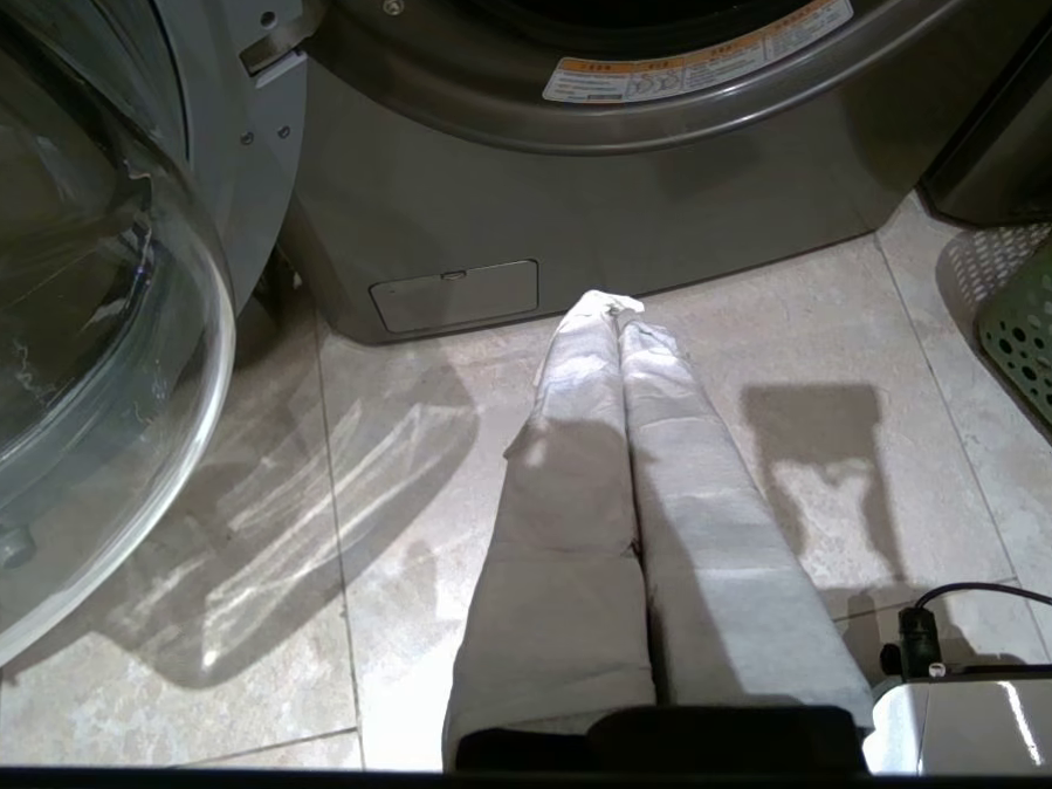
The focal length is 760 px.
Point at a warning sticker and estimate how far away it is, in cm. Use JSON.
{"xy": [589, 82], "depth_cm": 55.7}
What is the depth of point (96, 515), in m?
0.330
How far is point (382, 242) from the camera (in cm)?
63.6
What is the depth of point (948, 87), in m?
0.639
